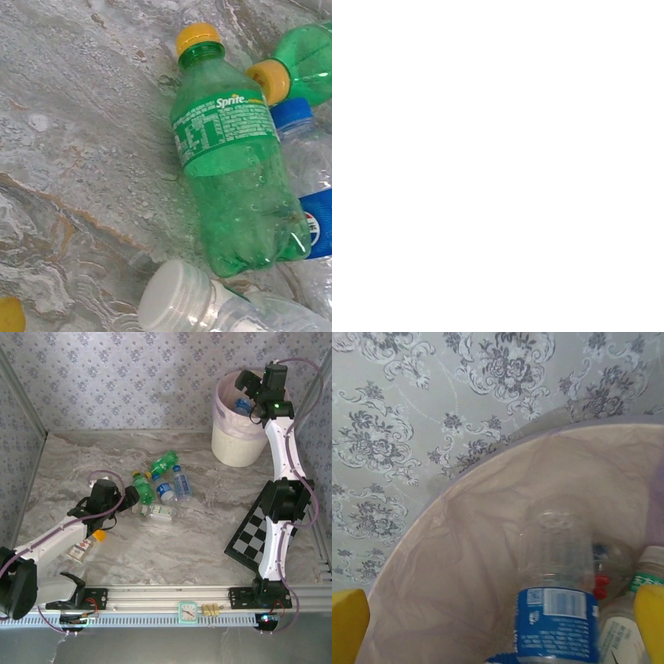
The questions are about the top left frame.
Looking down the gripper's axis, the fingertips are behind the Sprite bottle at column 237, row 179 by 9.7 centimeters.
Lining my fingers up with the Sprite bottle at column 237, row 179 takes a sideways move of 2.5 centimeters right.
